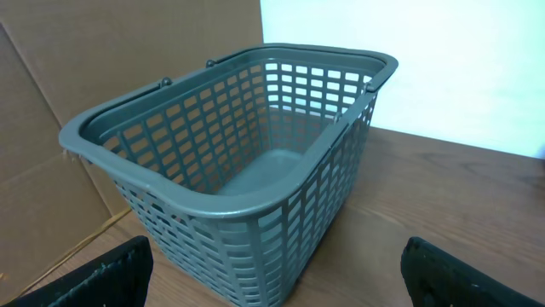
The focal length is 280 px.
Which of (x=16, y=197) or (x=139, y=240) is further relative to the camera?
(x=16, y=197)

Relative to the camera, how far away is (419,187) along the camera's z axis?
0.59 metres

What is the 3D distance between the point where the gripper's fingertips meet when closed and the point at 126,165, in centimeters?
19.6

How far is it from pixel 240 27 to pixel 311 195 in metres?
0.59

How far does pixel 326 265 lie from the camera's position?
1.512 ft

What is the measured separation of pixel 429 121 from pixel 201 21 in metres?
0.62

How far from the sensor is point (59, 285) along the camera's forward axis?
62mm

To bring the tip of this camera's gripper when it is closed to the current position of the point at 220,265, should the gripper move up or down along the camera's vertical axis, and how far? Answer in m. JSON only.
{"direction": "down", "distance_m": 0.088}

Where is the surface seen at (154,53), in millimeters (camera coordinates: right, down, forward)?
(-235, -196, 537)

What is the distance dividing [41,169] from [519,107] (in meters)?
0.94

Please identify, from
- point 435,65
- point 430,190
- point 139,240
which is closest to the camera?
point 139,240

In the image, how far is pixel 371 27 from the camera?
68.2cm

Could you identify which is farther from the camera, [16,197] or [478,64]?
[478,64]

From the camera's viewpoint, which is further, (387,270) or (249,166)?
(249,166)

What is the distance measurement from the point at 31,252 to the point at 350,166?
1.784 ft

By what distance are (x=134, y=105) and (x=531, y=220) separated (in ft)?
2.29

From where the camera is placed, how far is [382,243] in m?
0.49

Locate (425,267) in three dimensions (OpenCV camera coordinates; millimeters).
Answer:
(44, 33, 80)

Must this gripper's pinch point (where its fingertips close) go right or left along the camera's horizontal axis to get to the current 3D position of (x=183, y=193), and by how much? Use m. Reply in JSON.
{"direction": "left", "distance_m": 0.068}

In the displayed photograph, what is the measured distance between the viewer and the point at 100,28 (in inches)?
17.52

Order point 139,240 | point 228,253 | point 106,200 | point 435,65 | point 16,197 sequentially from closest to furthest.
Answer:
1. point 139,240
2. point 228,253
3. point 16,197
4. point 106,200
5. point 435,65

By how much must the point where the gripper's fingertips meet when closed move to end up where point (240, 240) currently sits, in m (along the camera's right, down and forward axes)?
(-0.030, 0.044, 0.155)

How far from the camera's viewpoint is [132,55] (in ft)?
1.64

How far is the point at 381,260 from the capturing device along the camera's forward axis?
0.46 m

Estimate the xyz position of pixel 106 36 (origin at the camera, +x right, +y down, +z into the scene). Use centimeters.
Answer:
(-28.0, -19.5, 45.5)

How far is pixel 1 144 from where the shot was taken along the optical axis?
0.38 m

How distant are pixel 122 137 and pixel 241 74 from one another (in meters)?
0.27
